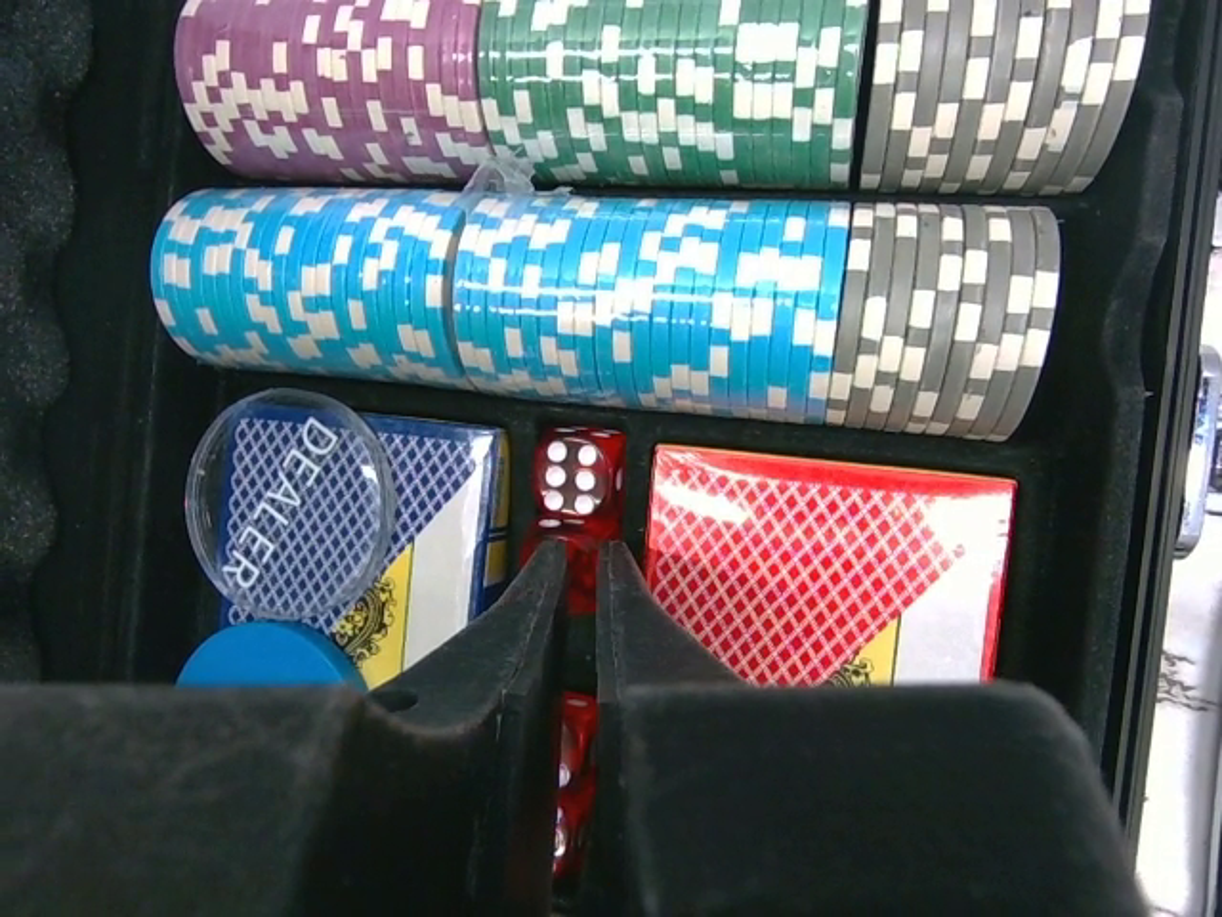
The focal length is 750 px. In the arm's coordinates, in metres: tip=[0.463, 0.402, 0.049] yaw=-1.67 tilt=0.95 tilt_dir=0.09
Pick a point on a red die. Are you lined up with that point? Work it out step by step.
Red die: pixel (579, 463)
Where the gripper would land if it went straight down: (587, 561)
Offset right in the picture ≈ -0.001 m
Offset up in the picture ≈ 0.019 m
Picture right, in the arm's axes = (cos(yaw), sin(yaw)) = (cos(-1.67), sin(-1.67)) = (-0.099, -0.995)
Picture up, in the arm's axes = (-sin(yaw), cos(yaw)) = (0.995, -0.099)
Move = offset right × picture right + offset up × picture up = -0.001 × (-0.099, -0.995) + 0.019 × (0.995, -0.099) = (0.019, -0.001) m
Goal = tip + move = (0.463, 0.402) + (0.019, -0.001) = (0.482, 0.401) m
Length of the move = √(0.019² + (-0.001)²) = 0.019 m
Lined up (within 0.02 m)? 0.019 < 0.02, so yes
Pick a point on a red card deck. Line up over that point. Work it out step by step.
Red card deck: pixel (812, 572)
Where the gripper would land if it went straight down: (587, 561)
Offset right in the picture ≈ 0.044 m
Offset up in the picture ≈ -0.002 m
Picture right, in the arm's axes = (cos(yaw), sin(yaw)) = (cos(-1.67), sin(-1.67)) = (-0.099, -0.995)
Picture up, in the arm's axes = (-sin(yaw), cos(yaw)) = (0.995, -0.099)
Move = offset right × picture right + offset up × picture up = 0.044 × (-0.099, -0.995) + (-0.002) × (0.995, -0.099) = (-0.006, -0.044) m
Goal = tip + move = (0.463, 0.402) + (-0.006, -0.044) = (0.457, 0.358) m
Length of the move = √((-0.006)² + (-0.044)²) = 0.044 m
Already lined up (within 0.02 m)? 0.044 ≥ 0.02, so no
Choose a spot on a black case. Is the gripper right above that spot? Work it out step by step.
Black case: pixel (125, 602)
Where the gripper would land if it went straight down: (587, 561)
Offset right in the picture ≈ -0.101 m
Offset up in the picture ≈ -0.009 m
Picture right, in the arm's axes = (cos(yaw), sin(yaw)) = (cos(-1.67), sin(-1.67)) = (-0.099, -0.995)
Picture up, in the arm's axes = (-sin(yaw), cos(yaw)) = (0.995, -0.099)
Move = offset right × picture right + offset up × picture up = -0.101 × (-0.099, -0.995) + (-0.009) × (0.995, -0.099) = (0.001, 0.101) m
Goal = tip + move = (0.463, 0.402) + (0.001, 0.101) = (0.464, 0.503) m
Length of the move = √(0.001² + 0.101²) = 0.101 m
Lined up (within 0.02 m)? 0.101 ≥ 0.02, so no
